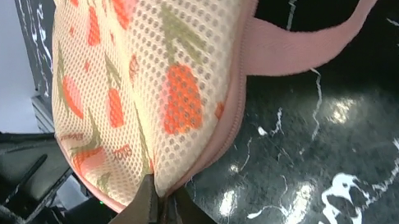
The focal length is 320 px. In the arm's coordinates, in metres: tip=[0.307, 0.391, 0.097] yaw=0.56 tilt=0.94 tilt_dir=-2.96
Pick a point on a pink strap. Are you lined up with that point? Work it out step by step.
Pink strap: pixel (313, 45)
Spot straight below the gripper: (277, 123)
Error right in the picture ≈ 0.025 m
Error up in the picture ≈ 0.056 m
Picture right, in the arm's axes = (cos(yaw), sin(yaw)) = (cos(0.56), sin(0.56)) = (0.847, 0.531)
Picture up, in the arm's axes = (-sin(yaw), cos(yaw)) = (-0.531, 0.847)
Move = error right · picture right + error up · picture up = 0.025 · (0.847, 0.531) + 0.056 · (-0.531, 0.847) = (-0.009, 0.061) m
Goal = tip + move = (0.307, 0.391) + (-0.009, 0.061) = (0.298, 0.452) m
Distance to move = √((-0.009)² + 0.061²) = 0.062 m
Lined up (within 0.02 m)? 0.062 ≥ 0.02, so no
